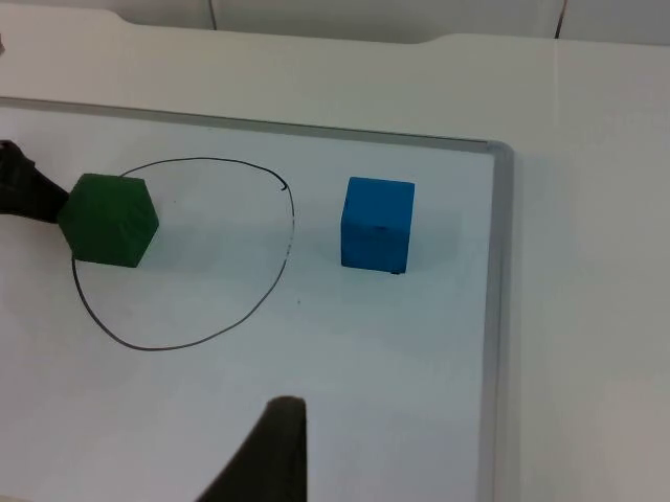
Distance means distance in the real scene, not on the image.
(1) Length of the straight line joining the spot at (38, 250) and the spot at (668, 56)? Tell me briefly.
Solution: Looks like 62.0 cm.
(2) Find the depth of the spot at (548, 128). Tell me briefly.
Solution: It's roughly 58.3 cm from the lens.
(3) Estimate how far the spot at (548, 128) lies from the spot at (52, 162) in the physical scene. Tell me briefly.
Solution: Around 44.9 cm, point to point.
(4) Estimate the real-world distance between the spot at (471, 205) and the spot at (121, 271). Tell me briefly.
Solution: Somewhere around 28.0 cm.
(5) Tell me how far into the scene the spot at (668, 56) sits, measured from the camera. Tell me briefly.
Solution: Around 64.8 cm.
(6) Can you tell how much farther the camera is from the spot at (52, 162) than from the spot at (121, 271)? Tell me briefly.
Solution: Roughly 9.1 cm.
